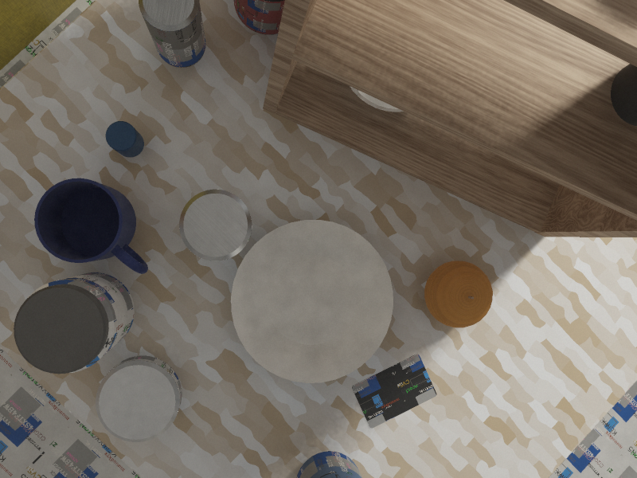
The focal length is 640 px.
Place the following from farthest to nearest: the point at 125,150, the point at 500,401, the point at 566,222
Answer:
the point at 500,401, the point at 566,222, the point at 125,150

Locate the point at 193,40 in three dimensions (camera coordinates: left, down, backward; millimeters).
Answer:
(121, -192, -622)

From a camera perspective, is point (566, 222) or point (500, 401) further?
point (500, 401)

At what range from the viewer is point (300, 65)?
2.309 feet

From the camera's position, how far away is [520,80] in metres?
0.503

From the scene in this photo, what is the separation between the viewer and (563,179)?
50.7cm

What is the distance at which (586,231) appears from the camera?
64.2cm

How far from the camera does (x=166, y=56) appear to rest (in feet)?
2.172

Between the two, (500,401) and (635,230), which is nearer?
(635,230)

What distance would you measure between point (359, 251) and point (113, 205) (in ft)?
0.888

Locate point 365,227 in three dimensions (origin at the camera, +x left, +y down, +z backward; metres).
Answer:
(-0.053, -0.013, -0.729)

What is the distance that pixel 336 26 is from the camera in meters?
0.484

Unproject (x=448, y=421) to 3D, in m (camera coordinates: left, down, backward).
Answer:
(-0.150, 0.210, -0.742)

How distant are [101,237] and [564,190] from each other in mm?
513

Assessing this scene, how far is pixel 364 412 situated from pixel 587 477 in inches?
42.81

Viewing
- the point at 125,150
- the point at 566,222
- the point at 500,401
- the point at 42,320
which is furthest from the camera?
the point at 500,401

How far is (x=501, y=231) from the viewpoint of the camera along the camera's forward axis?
74.9 centimetres

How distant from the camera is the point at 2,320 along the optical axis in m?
0.680

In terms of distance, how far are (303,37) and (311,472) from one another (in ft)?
1.451

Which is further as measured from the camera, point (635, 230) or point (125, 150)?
point (125, 150)

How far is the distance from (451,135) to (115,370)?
44.3 centimetres

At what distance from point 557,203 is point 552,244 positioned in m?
0.056

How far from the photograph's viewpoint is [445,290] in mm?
678
